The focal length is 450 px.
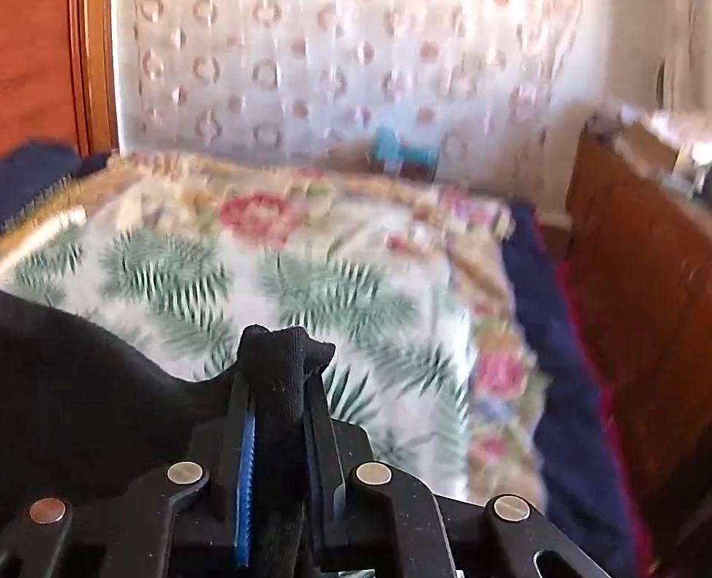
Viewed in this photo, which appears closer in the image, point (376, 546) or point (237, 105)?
point (376, 546)

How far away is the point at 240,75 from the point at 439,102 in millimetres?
924

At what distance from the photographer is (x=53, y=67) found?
0.949m

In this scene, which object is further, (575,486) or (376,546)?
(575,486)

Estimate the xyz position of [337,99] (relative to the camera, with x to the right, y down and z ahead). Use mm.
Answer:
(-64, -856, 1949)

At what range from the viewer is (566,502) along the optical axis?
0.538 m

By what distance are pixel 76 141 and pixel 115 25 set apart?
111.3 cm

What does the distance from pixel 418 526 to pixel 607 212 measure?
1.932m

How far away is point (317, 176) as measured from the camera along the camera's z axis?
55.76 inches

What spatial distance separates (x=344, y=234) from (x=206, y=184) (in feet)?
1.499

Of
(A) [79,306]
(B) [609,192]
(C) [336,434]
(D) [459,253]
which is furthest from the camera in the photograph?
(B) [609,192]

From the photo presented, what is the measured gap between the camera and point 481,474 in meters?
0.584

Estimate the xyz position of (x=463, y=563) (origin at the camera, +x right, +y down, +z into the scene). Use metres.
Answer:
(0.021, 0.049, 0.069)

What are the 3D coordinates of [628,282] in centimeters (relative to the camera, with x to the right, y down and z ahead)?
(101.8, -1.8, 147.0)

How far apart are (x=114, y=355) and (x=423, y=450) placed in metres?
0.236

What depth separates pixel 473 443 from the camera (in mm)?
630

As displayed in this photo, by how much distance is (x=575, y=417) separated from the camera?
68.2 centimetres

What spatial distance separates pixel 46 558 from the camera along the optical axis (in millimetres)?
49

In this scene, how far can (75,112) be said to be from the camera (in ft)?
3.630

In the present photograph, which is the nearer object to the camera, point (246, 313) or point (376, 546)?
point (376, 546)

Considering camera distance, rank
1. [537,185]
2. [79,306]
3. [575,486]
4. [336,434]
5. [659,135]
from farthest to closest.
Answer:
[537,185]
[659,135]
[575,486]
[79,306]
[336,434]

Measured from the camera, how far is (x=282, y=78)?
1907 mm

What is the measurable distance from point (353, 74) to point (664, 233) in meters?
1.440
